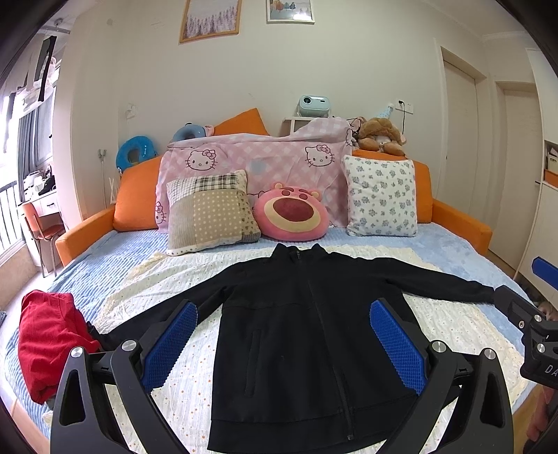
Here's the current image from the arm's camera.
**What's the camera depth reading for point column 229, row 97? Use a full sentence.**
Seen from the camera, point column 229, row 97 lies at a depth of 44.0in.

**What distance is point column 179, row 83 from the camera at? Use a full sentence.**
Looking through the camera, point column 179, row 83 is about 40.9in away.

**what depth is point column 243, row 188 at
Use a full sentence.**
Point column 243, row 188 appears at a camera distance of 37.7in.

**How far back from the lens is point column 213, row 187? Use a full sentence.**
Judging by eye, point column 213, row 187 is 34.4in from the camera.

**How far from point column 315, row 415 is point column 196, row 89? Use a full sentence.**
The straight-line distance between point column 196, row 89 and point column 315, row 415 is 64.1in.

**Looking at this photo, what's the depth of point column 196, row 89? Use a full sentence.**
The estimated depth of point column 196, row 89 from the camera is 42.3in.

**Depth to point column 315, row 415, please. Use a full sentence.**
In camera coordinates, point column 315, row 415 has a depth of 10.4in.

